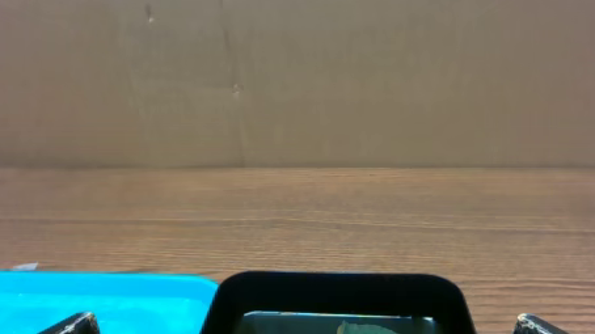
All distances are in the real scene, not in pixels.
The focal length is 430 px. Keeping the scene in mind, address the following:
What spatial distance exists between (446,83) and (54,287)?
521 millimetres

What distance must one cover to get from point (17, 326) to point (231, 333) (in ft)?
0.632

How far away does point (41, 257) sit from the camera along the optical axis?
0.464 m

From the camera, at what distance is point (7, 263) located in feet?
1.501

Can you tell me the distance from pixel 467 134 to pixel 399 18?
189 millimetres

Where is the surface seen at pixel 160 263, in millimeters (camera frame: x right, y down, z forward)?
(-142, 101, 441)

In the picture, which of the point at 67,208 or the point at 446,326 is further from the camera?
the point at 67,208

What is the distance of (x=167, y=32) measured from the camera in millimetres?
591

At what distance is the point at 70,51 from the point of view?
62.1 centimetres

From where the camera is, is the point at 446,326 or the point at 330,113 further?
the point at 330,113

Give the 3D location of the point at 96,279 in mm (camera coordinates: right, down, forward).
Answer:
(-191, 107, 402)

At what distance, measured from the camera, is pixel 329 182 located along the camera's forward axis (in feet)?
1.958

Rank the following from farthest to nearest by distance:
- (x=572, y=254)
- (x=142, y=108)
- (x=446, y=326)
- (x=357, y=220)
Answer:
(x=142, y=108)
(x=357, y=220)
(x=572, y=254)
(x=446, y=326)

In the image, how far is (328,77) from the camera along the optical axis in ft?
1.942

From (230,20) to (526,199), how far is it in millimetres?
444

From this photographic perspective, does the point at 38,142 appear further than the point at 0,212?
Yes

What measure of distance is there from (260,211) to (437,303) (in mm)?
262

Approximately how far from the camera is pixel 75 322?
0.282ft

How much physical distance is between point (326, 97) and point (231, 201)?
0.646 feet

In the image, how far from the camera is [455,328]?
310mm

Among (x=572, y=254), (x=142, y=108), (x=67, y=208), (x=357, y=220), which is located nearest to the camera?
(x=572, y=254)

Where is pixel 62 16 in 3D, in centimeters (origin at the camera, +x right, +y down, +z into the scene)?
(-32.7, -21.0, 59.9)

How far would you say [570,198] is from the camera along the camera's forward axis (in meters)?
0.515
